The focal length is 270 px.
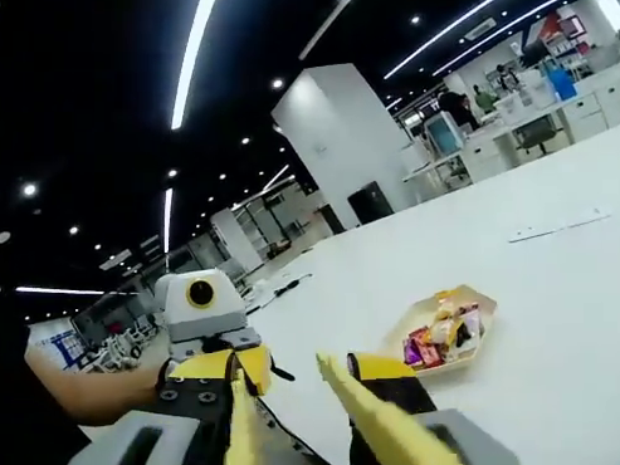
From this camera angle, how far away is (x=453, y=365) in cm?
29.2

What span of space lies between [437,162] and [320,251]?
155.1 cm

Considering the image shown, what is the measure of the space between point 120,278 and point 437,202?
20.418ft

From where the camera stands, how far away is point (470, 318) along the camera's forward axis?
350mm

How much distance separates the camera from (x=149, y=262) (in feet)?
17.020

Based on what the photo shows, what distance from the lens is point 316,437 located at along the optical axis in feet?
1.067

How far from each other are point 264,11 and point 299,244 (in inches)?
162.96

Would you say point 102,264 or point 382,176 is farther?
point 102,264

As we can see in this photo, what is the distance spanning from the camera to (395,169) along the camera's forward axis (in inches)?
120.76

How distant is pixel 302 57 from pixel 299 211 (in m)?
3.326

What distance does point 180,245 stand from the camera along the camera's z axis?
529.0 centimetres

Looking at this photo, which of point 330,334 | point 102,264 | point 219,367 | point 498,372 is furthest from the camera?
point 102,264

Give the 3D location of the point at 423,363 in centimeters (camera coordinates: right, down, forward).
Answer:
(17.7, 20.1, 34.6)

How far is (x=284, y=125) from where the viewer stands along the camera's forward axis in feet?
11.562

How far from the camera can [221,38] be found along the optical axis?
1.915 metres

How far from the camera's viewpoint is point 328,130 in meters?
3.079

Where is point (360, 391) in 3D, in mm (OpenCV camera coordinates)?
(17, 52, 75)

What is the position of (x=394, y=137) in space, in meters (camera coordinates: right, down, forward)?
(1.132, -1.259, 3.250)

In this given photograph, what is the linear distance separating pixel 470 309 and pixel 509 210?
0.434m

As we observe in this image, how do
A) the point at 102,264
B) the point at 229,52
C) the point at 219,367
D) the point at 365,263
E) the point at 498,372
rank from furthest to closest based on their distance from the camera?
the point at 102,264 > the point at 229,52 > the point at 365,263 > the point at 498,372 > the point at 219,367

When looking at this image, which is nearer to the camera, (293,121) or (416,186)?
(416,186)

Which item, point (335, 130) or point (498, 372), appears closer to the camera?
point (498, 372)

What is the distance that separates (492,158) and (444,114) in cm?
57.9
